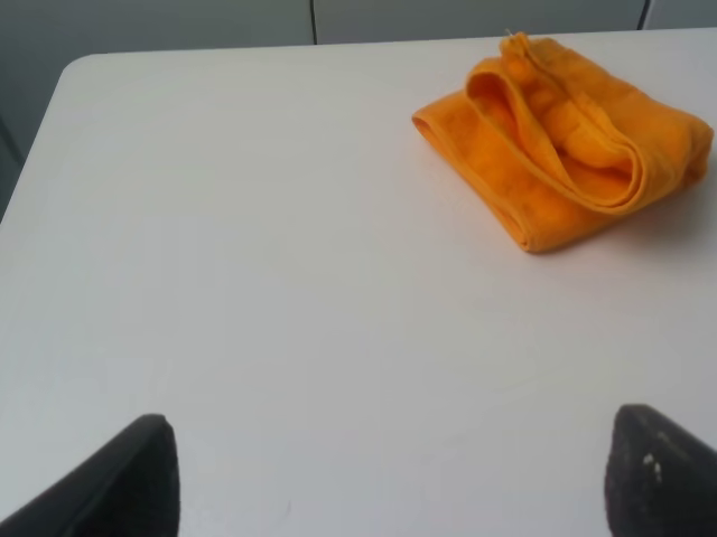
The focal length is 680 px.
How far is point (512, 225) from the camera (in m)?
0.513
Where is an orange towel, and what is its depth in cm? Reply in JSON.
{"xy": [566, 150], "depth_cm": 50.2}
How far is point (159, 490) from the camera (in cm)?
10.3
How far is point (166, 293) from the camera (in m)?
0.483
